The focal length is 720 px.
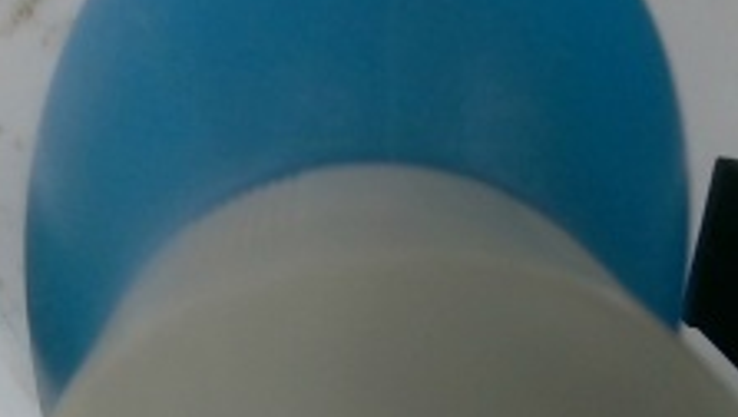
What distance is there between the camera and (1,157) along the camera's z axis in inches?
8.09

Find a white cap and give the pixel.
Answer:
[405,402]

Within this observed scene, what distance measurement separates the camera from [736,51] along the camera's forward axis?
21.7 cm

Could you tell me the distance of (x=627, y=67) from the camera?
0.213 meters

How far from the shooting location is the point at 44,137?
202 mm

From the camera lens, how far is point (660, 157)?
0.729 ft

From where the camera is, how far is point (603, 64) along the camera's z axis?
0.211m

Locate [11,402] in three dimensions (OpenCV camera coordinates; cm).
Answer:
(-12.1, 6.6, 23.4)

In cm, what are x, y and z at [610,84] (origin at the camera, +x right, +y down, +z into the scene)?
(6.7, -3.5, 21.2)

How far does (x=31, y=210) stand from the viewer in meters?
0.209

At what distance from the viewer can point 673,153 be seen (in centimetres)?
22.4
